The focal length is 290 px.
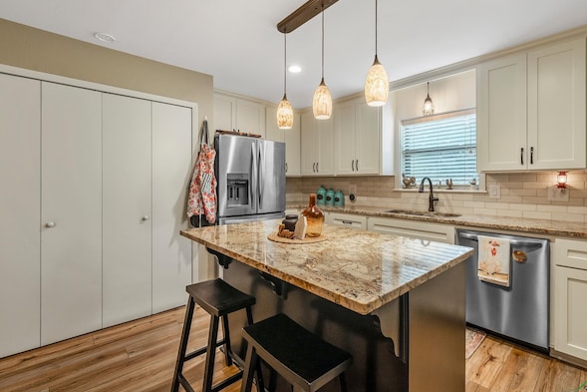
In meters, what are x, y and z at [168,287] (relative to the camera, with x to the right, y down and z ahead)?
(-1.24, 0.91, 2.96)

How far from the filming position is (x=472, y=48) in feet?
7.93

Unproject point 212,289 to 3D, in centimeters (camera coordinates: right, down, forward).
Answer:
(-47, 55, 173)

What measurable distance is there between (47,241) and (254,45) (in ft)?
7.49

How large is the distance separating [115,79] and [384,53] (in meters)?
2.41

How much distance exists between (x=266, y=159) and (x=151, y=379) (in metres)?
2.33

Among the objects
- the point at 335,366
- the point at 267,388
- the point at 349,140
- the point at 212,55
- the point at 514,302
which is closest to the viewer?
the point at 335,366

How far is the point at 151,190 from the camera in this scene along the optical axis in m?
2.83

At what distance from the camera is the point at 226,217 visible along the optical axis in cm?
316

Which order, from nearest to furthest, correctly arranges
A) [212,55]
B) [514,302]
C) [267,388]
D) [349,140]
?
[267,388]
[514,302]
[212,55]
[349,140]

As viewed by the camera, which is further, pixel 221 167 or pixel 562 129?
pixel 221 167

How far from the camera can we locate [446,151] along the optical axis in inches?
126

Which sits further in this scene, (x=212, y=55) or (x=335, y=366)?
(x=212, y=55)

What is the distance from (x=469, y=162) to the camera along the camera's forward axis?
9.94 ft

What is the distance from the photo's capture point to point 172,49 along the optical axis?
101 inches

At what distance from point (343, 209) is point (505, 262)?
1.71 m

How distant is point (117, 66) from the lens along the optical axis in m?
2.61

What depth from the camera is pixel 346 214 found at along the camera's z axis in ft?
11.4

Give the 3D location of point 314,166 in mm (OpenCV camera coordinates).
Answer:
(317, -447, 4288)

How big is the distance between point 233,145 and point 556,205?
307 cm

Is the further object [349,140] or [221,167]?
[349,140]

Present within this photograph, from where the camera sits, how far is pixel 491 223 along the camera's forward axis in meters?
2.27

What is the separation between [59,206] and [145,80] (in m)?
1.32
